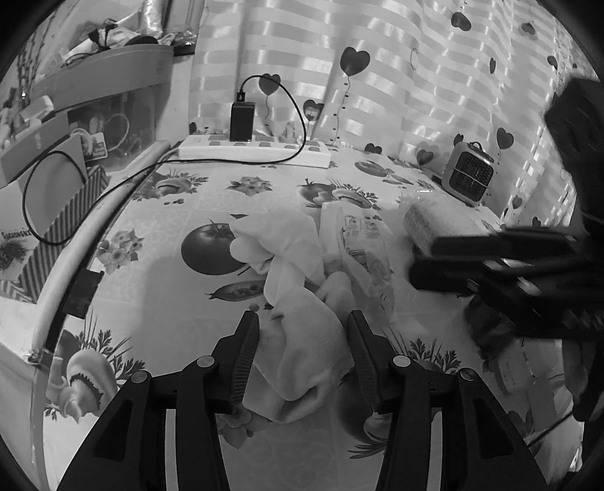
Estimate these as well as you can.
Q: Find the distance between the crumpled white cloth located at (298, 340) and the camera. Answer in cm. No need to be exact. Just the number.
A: 11
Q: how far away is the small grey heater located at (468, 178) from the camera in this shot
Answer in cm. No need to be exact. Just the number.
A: 40
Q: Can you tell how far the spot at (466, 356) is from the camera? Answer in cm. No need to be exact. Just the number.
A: 16
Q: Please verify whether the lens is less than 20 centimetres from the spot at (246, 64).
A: Nope
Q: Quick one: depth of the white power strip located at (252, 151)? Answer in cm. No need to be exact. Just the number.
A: 34
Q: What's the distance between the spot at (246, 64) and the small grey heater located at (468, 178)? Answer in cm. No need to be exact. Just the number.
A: 52
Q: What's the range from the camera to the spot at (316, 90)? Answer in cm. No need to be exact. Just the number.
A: 38
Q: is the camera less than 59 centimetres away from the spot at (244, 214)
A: Yep
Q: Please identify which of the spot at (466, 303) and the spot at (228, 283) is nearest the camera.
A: spot at (228, 283)
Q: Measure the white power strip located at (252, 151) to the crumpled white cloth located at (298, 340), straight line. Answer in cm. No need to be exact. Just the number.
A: 32
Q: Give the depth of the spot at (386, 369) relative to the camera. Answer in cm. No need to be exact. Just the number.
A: 7
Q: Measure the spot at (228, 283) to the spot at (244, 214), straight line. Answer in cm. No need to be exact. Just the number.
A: 9
